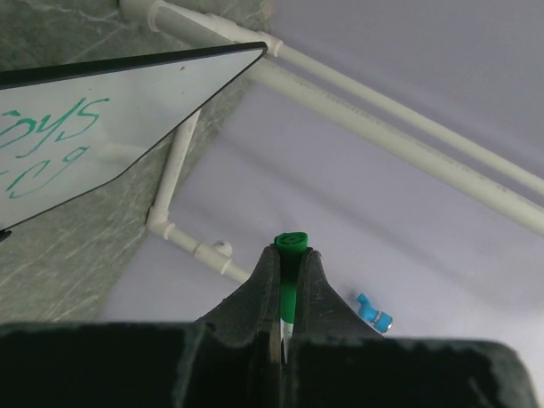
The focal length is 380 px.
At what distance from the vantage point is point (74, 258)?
60.5 cm

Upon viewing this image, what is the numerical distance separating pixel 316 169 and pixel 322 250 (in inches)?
7.14

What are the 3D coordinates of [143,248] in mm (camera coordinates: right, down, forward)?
(-256, 90, 802)

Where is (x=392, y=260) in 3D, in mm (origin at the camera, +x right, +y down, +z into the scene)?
(261, 121, 806)

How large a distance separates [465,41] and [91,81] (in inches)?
22.48

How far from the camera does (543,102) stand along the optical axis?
0.588 metres

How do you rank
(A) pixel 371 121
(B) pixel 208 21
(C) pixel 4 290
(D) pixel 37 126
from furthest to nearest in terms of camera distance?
(B) pixel 208 21, (C) pixel 4 290, (A) pixel 371 121, (D) pixel 37 126

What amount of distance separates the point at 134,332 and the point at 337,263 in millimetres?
797

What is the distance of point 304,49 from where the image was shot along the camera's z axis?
0.801 m

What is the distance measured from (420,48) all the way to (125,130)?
0.517 m

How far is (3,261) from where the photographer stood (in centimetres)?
48.1

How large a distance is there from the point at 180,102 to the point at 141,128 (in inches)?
1.65

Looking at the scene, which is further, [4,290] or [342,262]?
[342,262]

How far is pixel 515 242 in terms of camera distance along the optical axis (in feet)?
2.601

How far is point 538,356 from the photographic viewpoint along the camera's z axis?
75.5cm

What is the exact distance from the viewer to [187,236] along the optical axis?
2.393 feet

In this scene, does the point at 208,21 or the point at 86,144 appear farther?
the point at 208,21

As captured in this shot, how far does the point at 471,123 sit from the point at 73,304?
0.792 metres

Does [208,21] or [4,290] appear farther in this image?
[208,21]

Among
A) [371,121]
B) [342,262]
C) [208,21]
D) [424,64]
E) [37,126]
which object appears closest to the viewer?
[37,126]

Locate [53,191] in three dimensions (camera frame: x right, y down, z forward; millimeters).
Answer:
(-209, -12, 391)

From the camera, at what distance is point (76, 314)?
27.23 inches

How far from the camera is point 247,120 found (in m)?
0.893
